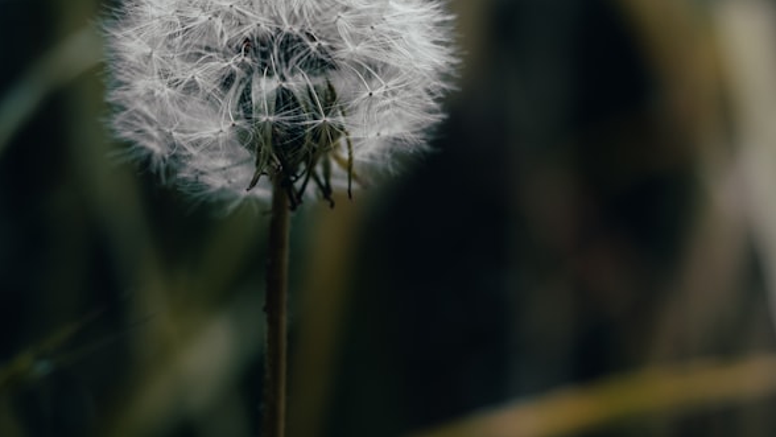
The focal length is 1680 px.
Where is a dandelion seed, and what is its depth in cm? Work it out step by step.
Location: (279, 58)
Endpoints: (112, 74), (450, 42)
Apparent size = sqrt((450 - 112)**2 + (74 - 42)**2) = 340 px
Physical size ~ 4.0 cm
Depth = focal length * physical size / apparent size = 1680 * 4.0 / 340 = 19.8 cm
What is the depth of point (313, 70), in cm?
19.1
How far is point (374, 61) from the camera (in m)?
0.196
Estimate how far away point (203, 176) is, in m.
0.200
